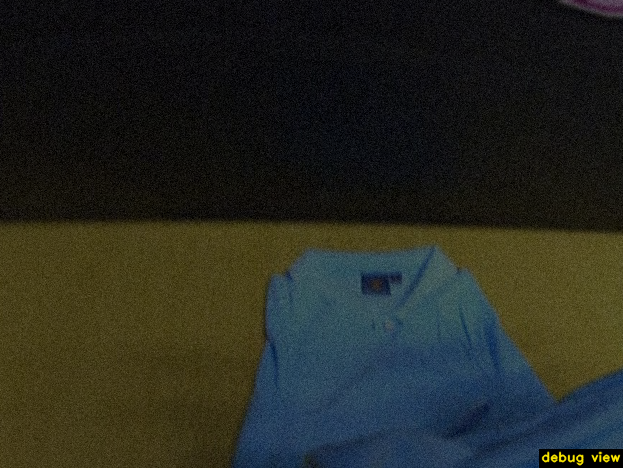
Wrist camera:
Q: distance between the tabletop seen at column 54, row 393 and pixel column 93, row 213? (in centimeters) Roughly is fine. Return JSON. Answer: {"value_cm": 24}
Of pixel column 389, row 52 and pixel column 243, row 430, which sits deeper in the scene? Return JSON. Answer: {"value": "pixel column 389, row 52"}
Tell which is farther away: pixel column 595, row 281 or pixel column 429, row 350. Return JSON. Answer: {"value": "pixel column 595, row 281"}
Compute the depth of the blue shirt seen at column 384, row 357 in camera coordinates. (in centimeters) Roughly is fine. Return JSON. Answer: {"value_cm": 37}
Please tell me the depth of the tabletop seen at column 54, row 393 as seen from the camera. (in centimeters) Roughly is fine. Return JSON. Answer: {"value_cm": 31}
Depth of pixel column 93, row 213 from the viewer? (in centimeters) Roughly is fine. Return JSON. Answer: {"value_cm": 48}
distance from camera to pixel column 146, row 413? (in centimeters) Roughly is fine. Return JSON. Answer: {"value_cm": 31}
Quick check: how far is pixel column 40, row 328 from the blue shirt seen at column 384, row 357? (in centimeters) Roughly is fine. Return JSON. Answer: {"value_cm": 32}
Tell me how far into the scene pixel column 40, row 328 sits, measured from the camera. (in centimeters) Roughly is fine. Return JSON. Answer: {"value_cm": 37}
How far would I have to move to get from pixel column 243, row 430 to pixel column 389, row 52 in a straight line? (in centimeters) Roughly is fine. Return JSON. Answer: {"value_cm": 34}
